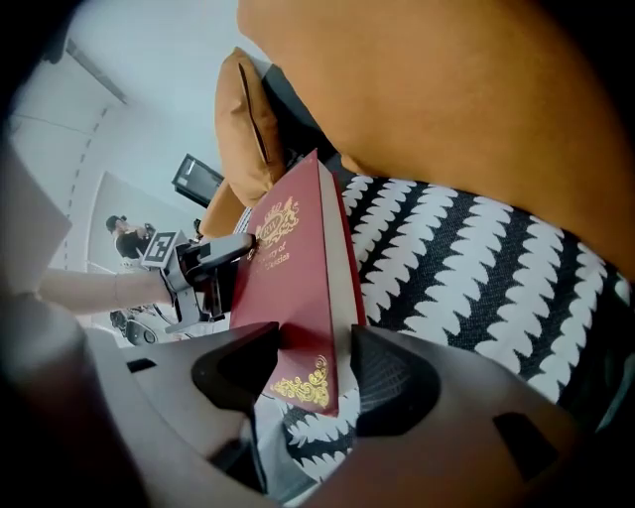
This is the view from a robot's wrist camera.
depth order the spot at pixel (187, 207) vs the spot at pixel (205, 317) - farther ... spot at pixel (187, 207)
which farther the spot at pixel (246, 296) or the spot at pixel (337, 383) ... spot at pixel (246, 296)
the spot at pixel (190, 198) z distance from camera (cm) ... 143.1
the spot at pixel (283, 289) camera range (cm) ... 12.0
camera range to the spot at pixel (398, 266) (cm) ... 15.5
